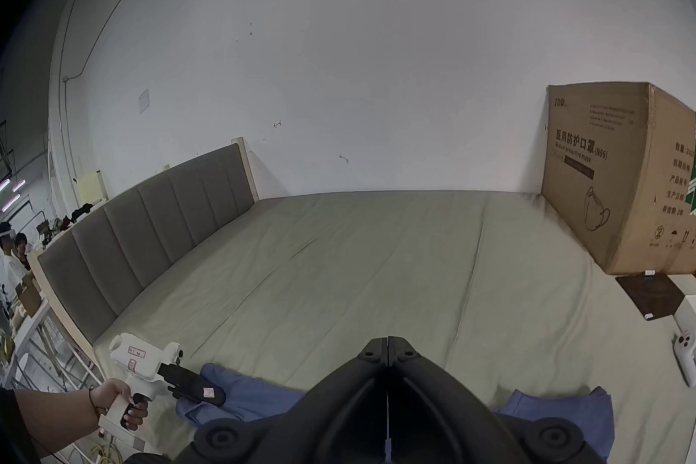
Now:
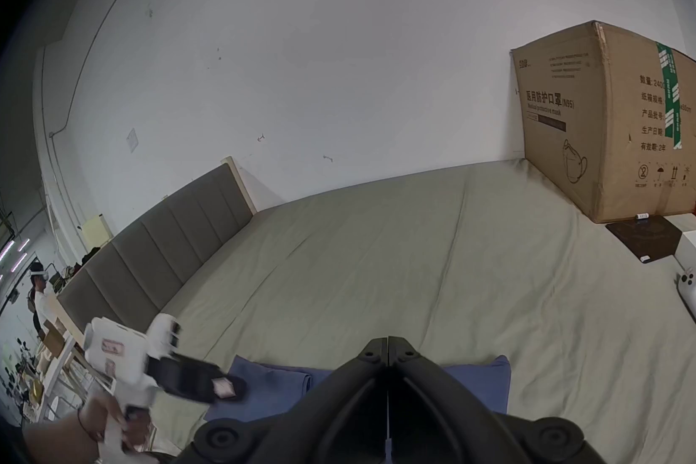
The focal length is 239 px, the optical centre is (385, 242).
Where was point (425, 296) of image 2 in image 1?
[443, 329]
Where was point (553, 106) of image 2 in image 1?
[584, 152]
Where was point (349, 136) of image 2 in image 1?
[371, 140]
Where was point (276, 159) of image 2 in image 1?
[289, 149]
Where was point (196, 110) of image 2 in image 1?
[215, 83]
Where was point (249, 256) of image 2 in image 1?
[248, 248]
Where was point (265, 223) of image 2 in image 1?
[267, 214]
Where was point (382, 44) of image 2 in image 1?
[423, 53]
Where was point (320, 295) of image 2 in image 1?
[327, 309]
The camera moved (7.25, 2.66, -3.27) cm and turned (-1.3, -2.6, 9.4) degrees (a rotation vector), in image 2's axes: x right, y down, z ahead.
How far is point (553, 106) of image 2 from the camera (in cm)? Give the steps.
In image 1: (584, 152)
Lens distortion: too large to triangulate
Estimated depth ≈ 55.8 cm
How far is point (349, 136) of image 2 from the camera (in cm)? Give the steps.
In image 1: (371, 140)
Lens distortion: too large to triangulate
Estimated depth ≈ 104.6 cm
